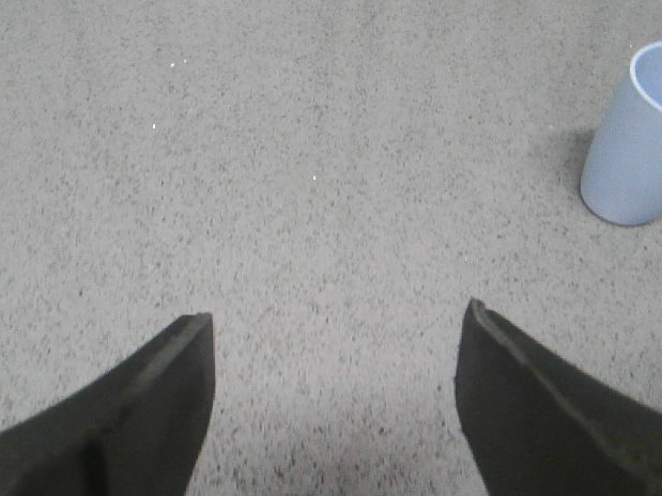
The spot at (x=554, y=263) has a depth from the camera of 345 mm.
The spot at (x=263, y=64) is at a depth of 451 mm.
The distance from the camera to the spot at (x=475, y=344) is 108 mm.
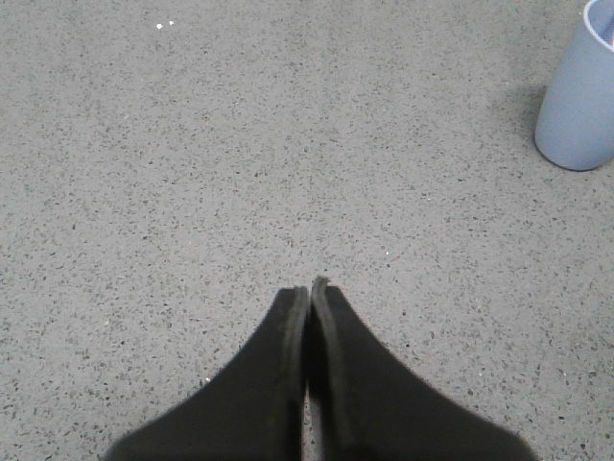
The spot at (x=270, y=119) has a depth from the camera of 379 mm.
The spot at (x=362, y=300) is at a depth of 292 mm.
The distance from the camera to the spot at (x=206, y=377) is 262 mm.
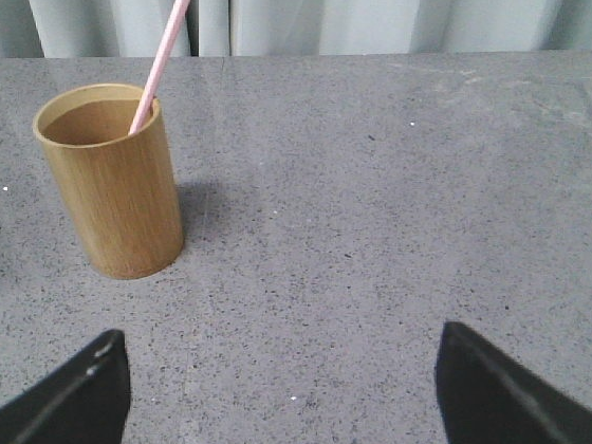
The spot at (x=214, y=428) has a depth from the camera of 323 mm.
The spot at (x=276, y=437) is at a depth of 320 mm.
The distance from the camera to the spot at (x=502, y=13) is 692 mm.
